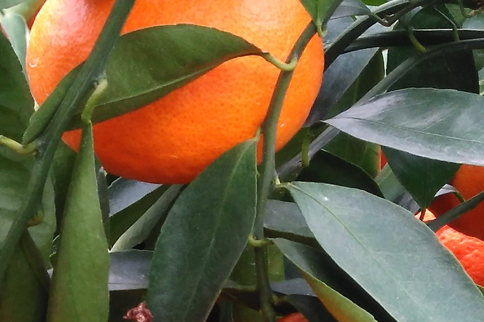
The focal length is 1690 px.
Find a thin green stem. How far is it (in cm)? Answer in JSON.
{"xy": [77, 99], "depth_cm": 36.9}
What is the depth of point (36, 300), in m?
0.386
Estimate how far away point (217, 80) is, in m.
0.396
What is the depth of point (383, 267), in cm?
37.2
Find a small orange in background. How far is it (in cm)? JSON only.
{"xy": [202, 99], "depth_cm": 39.7}
